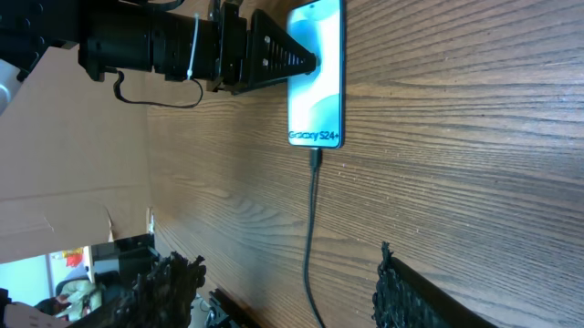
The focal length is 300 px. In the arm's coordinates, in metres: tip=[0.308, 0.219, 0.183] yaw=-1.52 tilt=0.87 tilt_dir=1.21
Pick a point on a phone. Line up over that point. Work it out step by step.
Phone: at (317, 18)
Spot straight below the gripper: (477, 189)
Error right in the picture ≈ -0.160 m
Error up in the picture ≈ 0.162 m
Picture right, in the arm's axes = (cos(yaw), sin(yaw)) = (cos(-1.52), sin(-1.52)) = (0.051, -0.999)
Picture up, in the arm's axes = (-sin(yaw), cos(yaw)) = (0.999, 0.051)
Move = error right × picture right + error up × picture up = -0.160 × (0.051, -0.999) + 0.162 × (0.999, 0.051) = (0.154, 0.168) m
Goal = tip + move = (0.308, 0.219) + (0.154, 0.168) = (0.462, 0.387) m
Distance to move = √(0.154² + 0.168²) = 0.228 m
Lined up to begin with (within 0.02 m)? 0.228 ≥ 0.02, so no
